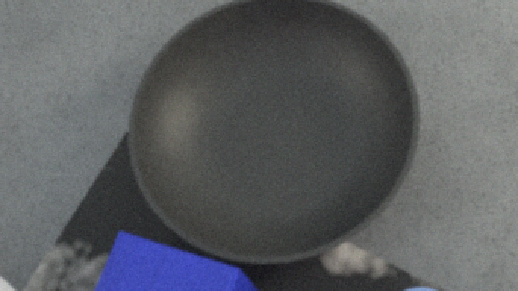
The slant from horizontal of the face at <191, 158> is 32 deg.
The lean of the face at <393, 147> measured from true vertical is 39 deg.
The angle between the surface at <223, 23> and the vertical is 25 deg.
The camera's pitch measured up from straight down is 23 deg.
